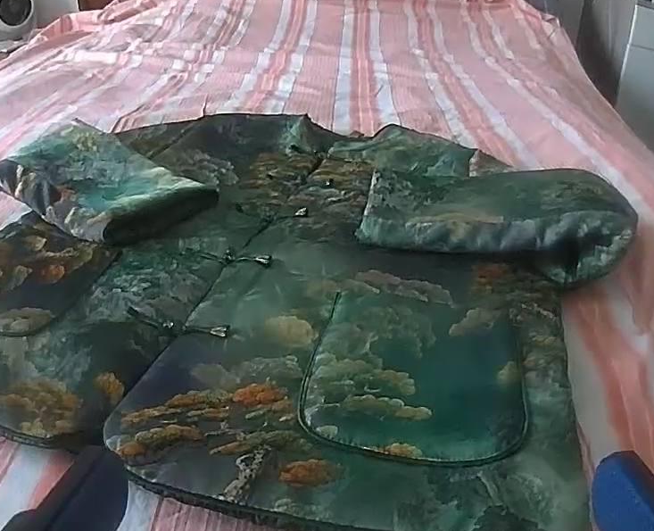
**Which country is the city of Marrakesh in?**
Morocco

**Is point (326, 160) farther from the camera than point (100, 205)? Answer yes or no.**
Yes.

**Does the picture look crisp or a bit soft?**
a bit soft

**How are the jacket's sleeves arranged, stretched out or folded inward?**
folded inward

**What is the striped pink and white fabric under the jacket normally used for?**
covering a bed

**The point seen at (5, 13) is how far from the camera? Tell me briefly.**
Approximately 185 centimeters.

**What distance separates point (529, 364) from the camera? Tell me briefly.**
Its depth is about 36 centimeters.

